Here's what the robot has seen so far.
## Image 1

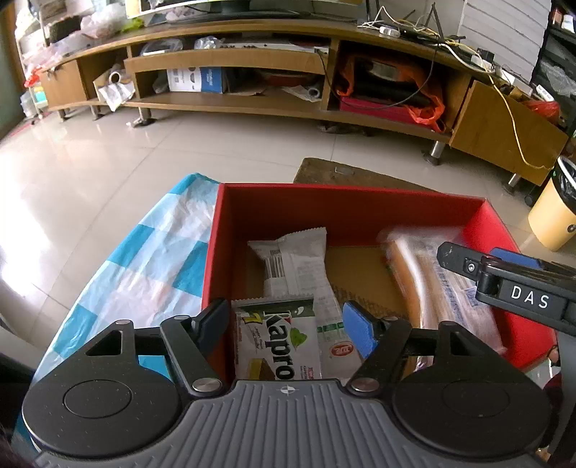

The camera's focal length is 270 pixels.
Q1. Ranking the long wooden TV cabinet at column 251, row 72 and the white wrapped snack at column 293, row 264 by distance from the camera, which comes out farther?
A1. The long wooden TV cabinet.

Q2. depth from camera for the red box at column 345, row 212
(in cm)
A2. 24.4 centimetres.

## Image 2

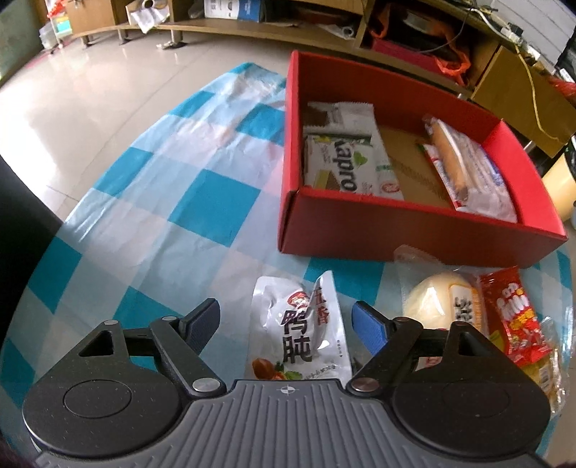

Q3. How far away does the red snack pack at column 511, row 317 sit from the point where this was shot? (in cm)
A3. 17.1 centimetres.

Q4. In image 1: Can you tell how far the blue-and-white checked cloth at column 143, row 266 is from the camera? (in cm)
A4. 23.7 centimetres.

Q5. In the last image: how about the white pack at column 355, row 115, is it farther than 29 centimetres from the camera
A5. No.

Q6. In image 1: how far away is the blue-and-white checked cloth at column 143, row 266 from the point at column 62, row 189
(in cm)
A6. 85.3 centimetres.

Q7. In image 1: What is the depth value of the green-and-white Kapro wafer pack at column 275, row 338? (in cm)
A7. 17.4 centimetres.

